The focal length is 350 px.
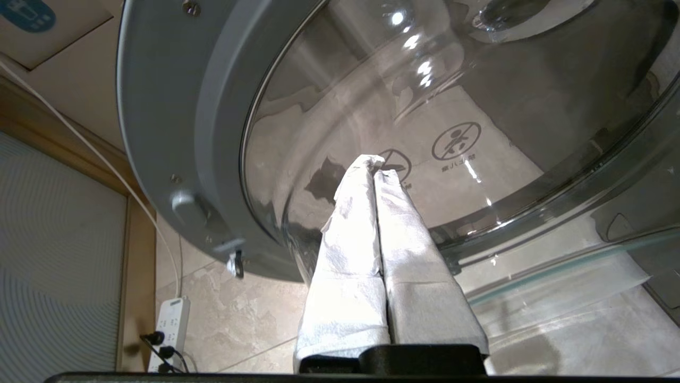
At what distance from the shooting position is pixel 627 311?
651 millimetres

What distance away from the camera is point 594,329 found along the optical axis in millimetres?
659

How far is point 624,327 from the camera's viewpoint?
2.106 feet

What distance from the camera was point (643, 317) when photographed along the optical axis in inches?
25.14

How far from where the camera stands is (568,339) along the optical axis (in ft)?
2.193
